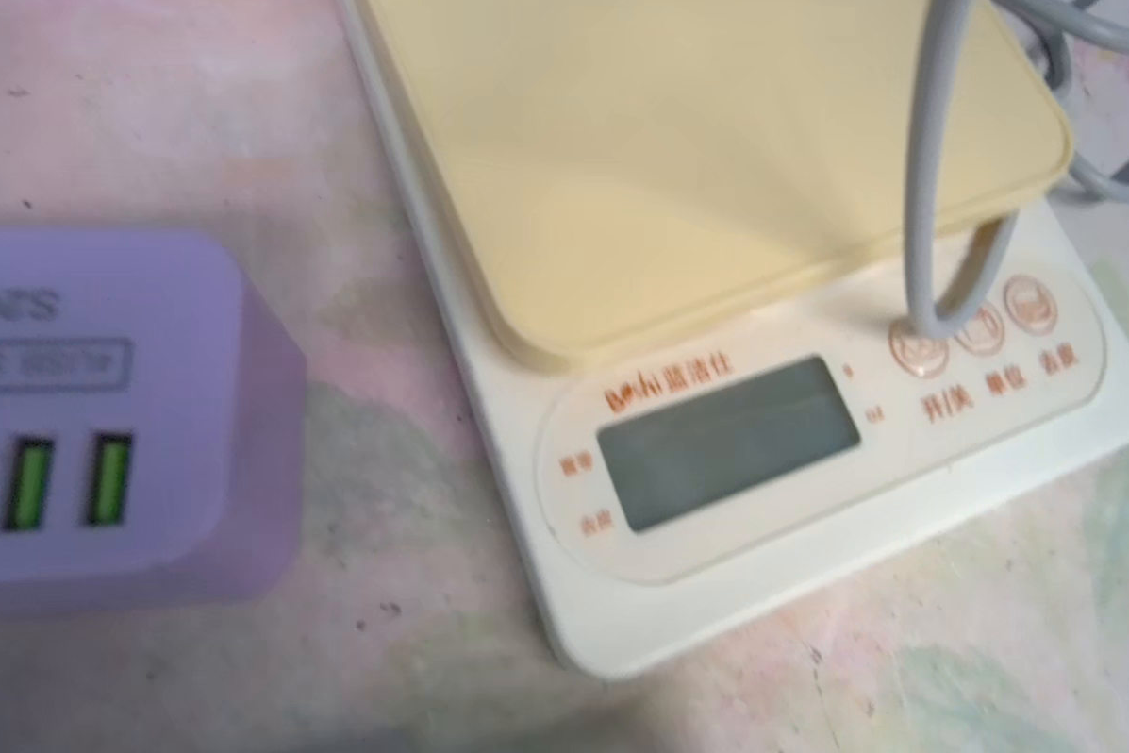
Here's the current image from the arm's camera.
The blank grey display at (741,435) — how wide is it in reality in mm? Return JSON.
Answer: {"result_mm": 17}
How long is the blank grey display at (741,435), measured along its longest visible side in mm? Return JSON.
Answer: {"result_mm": 44}
